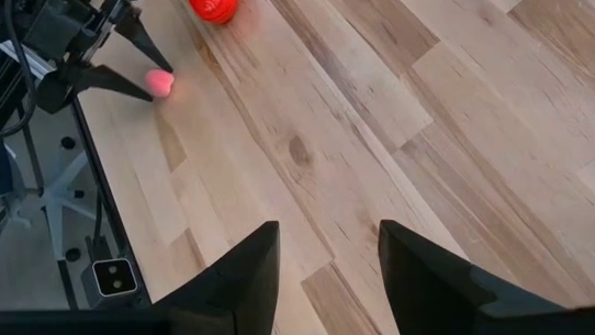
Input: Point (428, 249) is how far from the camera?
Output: 8.3 centimetres.
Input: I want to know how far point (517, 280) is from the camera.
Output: 23.8 centimetres.
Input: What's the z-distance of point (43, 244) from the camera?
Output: 188.1 centimetres.
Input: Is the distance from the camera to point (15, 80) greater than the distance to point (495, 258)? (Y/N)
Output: Y.
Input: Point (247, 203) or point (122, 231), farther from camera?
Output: Point (122, 231).
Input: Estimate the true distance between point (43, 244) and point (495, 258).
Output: 224.2 centimetres.
